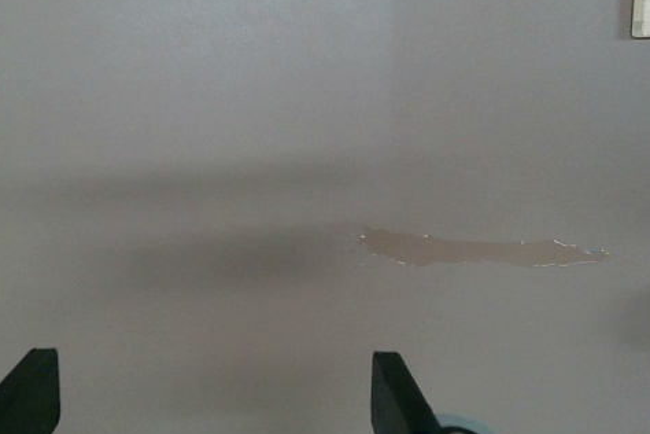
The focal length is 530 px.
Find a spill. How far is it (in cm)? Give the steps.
Location: (409, 249)
Edges: (364, 245), (600, 261)
Apparent size = √((600 - 364)² + (261 - 245)²) = 237 px
Actual size ≈ 26.9 cm
Distance = focal length × actual size / apparent size = 530 × 26.9 / 237 = 60.2 cm
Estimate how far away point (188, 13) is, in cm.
52.8
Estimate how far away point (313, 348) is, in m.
0.596
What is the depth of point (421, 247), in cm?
58.0
